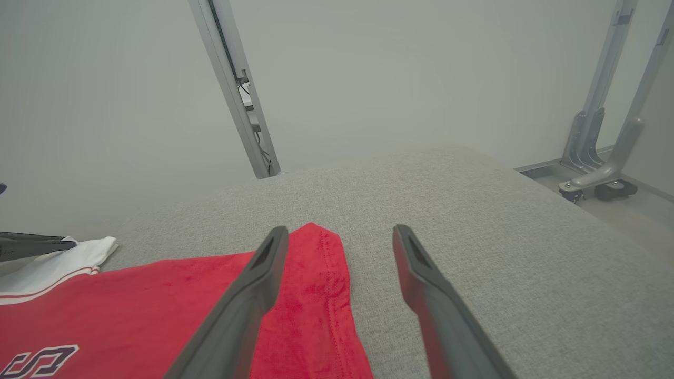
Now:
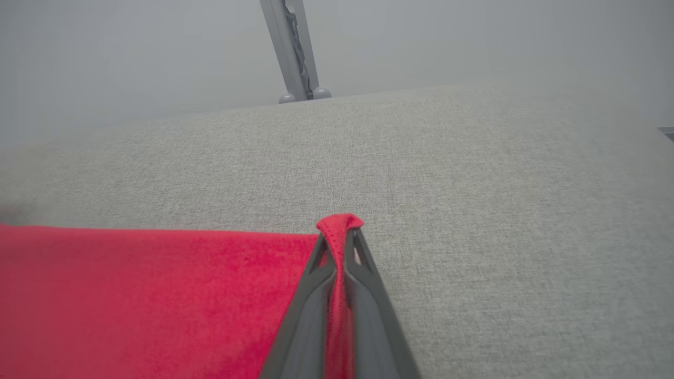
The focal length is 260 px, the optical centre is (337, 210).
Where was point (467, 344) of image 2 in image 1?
[388, 256]
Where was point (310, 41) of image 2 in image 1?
[271, 141]
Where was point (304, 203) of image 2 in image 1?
[291, 220]
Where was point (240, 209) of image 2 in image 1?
[251, 230]
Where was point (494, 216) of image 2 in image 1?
[396, 207]
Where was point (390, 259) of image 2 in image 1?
[345, 233]
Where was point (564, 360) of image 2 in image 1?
[435, 254]
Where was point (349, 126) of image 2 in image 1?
[310, 182]
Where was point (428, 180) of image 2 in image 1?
[360, 198]
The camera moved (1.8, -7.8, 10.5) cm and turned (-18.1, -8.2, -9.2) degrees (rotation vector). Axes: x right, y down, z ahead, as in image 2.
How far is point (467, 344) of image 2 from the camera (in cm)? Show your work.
In image 1: (388, 256)
Lens distortion: small
Without the rotation = (388, 256) rotated by (18.1, 8.2, 9.2) degrees = (426, 184)
Disparity in y = 184 - 344 = -160 px
Pixels from centre = 184 - 210 = -26 px
Depth = (focal length × move down - pixels from centre × move ahead) / disparity = (260 × (-7.8) - (-26) × 10.5) / (-160) = (-2028 - (-273)) / (-160) = -1755 / (-160) = 11.0 cm
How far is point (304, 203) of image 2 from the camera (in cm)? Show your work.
In image 1: (291, 220)
Lens distortion: small
Without the rotation = (291, 220) rotated by (18.1, 8.2, 9.2) degrees = (333, 132)
Disparity in y = 132 - 203 = -71 px
Pixels from centre = 132 - 210 = -78 px
Depth = (focal length × move down - pixels from centre × move ahead) / disparity = (260 × (-7.8) - (-78) × 10.5) / (-71) = (-2028 - (-819)) / (-71) = -1209 / (-71) = 17.0 cm
